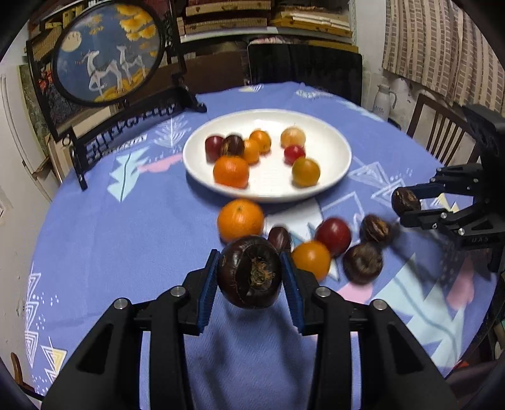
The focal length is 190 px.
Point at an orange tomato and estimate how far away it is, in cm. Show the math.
Pixel: (230, 171)
Endpoints: (213, 168), (248, 173)
Apparent size = sqrt((248 - 213)**2 + (173 - 168)**2) = 35 px
Physical size ~ 4.2 cm
Depth = focal length * physical size / apparent size = 190 * 4.2 / 35 = 22.8 cm
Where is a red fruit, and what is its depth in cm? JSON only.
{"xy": [334, 232], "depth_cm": 16.3}
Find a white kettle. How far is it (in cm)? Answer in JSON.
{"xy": [381, 108], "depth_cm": 104.6}
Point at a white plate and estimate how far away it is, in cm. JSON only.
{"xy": [327, 145], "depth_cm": 29.9}
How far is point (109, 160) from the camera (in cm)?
36.3
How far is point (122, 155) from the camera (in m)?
0.364
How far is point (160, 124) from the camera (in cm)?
47.1
